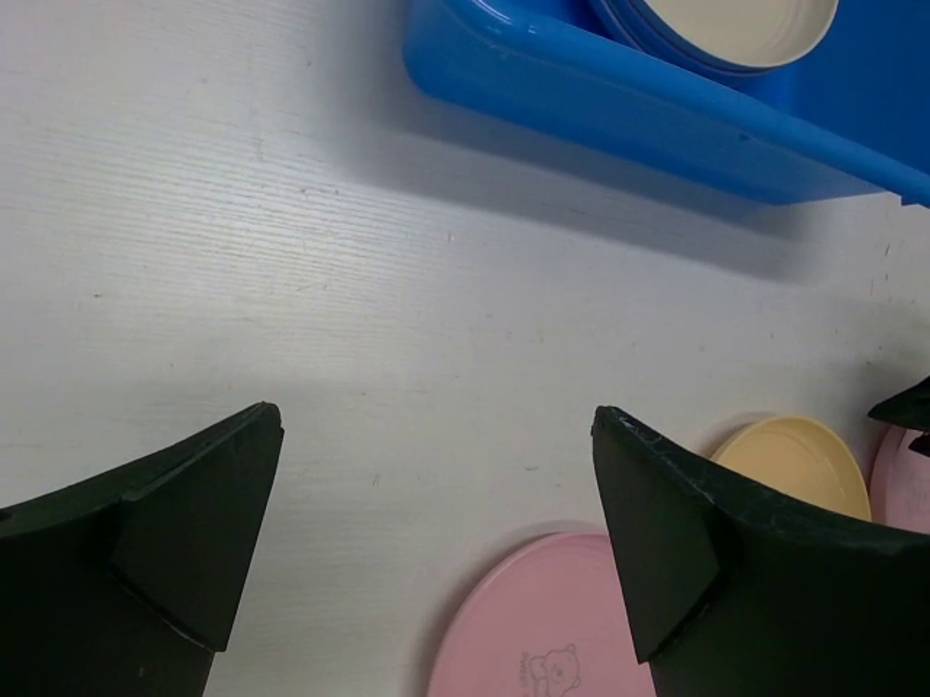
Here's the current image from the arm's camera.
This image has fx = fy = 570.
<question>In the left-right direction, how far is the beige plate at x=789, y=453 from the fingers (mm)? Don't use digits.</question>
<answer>Right: two hundred seventy-five millimetres</answer>
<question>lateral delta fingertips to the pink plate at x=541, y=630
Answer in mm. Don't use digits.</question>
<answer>Right: sixty-two millimetres</answer>
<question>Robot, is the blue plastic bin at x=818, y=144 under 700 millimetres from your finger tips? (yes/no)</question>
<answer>Yes</answer>
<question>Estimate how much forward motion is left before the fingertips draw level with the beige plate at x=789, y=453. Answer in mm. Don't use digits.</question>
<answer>One hundred forty-seven millimetres</answer>
